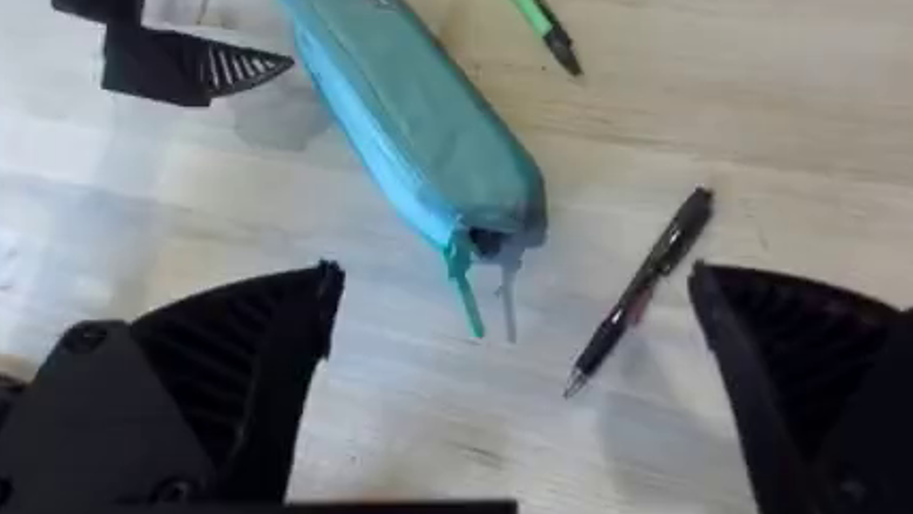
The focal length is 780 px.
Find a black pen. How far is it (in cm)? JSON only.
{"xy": [696, 212], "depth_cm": 44.9}
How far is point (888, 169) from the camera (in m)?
0.43
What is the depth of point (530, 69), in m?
0.51
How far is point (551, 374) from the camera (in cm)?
46.8
